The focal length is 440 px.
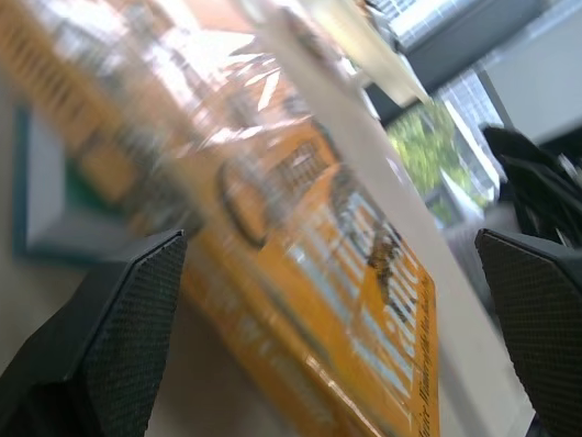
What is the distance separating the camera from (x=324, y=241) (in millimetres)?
175

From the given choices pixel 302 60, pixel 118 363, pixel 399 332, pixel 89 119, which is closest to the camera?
pixel 118 363

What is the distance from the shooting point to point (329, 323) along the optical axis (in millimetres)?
142

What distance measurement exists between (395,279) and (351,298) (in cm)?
5.4

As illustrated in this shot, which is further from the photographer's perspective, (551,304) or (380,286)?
(380,286)

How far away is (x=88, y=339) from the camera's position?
2.38 inches

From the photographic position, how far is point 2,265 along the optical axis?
113 millimetres

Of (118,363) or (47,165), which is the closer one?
(118,363)

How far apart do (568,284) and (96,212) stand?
118 millimetres

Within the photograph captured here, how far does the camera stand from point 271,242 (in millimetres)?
142

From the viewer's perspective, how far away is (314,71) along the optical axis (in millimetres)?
545

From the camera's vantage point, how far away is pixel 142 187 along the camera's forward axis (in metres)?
0.121

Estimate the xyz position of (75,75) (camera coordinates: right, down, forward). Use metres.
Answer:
(-0.059, -0.039, 0.117)

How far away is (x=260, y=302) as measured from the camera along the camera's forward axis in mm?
119

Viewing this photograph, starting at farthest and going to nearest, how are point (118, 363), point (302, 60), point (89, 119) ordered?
point (302, 60)
point (89, 119)
point (118, 363)

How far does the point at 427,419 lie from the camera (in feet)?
0.524

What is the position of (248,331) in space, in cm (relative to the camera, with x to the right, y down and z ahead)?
(-1.2, 3.1, 12.0)

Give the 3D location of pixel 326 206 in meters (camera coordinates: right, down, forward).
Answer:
(0.015, -0.005, 0.188)

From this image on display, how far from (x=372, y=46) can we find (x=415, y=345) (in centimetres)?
43.9

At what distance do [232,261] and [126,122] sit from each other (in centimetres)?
4.8

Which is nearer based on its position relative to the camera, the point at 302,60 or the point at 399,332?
the point at 399,332

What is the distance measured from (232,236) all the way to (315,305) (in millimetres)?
38

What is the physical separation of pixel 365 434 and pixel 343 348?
0.026 m
